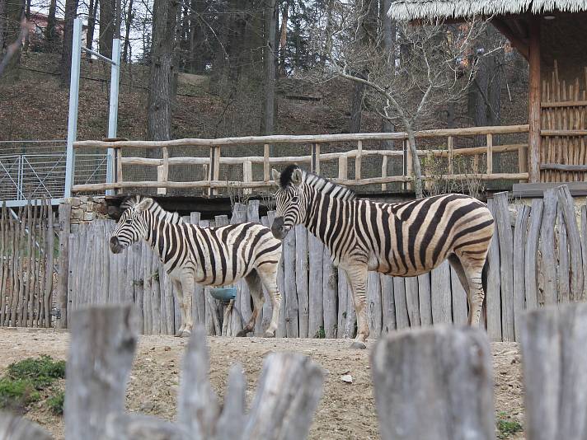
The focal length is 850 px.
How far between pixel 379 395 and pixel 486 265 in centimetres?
832

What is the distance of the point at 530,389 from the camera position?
196 cm

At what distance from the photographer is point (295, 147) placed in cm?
2813

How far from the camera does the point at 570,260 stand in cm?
944

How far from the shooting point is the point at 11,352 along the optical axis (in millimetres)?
8369

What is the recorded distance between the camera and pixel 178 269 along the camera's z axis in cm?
1028

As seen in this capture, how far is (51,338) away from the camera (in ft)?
32.7

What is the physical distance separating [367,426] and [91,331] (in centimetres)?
462

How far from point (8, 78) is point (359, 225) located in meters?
30.0

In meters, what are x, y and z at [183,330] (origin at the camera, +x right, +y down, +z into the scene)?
(-1.31, 1.31, 10.15)

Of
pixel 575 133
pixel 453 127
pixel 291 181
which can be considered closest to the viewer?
pixel 291 181

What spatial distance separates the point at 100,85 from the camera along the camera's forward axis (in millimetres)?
37553

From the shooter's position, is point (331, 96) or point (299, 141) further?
point (331, 96)

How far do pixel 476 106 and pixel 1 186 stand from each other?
17.8m

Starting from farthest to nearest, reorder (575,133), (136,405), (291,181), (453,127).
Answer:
(453,127)
(575,133)
(291,181)
(136,405)

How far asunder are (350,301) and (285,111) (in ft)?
86.9

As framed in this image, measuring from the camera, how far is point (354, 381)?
280 inches

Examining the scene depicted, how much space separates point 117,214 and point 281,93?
76.5ft

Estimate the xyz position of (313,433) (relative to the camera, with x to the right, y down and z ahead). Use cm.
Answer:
(15, 159, 633)

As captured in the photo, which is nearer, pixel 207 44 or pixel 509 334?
pixel 509 334

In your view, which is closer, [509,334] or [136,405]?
[136,405]

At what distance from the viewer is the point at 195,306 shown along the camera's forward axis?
12.0m

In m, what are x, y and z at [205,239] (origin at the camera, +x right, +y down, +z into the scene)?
(-1.08, 0.24, 10.46)
